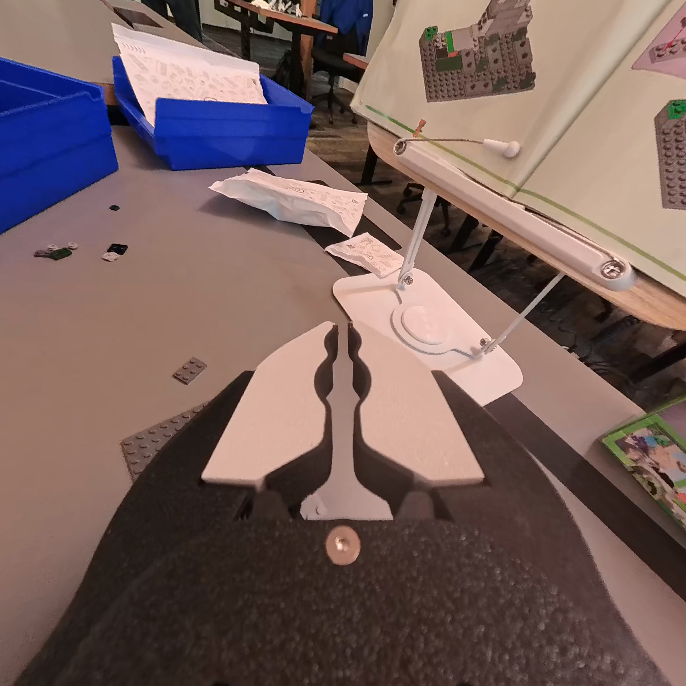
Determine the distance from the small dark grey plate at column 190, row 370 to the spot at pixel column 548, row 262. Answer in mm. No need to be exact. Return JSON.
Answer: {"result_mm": 306}
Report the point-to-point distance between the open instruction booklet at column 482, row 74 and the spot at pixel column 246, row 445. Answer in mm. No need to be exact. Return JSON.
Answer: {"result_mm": 308}
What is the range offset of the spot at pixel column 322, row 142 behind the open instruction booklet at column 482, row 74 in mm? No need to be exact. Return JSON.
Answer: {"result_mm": 2710}
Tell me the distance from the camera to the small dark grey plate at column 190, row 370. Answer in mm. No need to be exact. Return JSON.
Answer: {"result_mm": 261}
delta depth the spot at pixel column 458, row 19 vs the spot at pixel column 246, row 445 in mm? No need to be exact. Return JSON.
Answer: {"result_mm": 158}
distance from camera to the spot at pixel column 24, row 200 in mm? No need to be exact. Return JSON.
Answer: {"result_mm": 334}
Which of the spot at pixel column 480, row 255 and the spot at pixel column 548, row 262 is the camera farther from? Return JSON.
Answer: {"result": "spot at pixel column 480, row 255"}
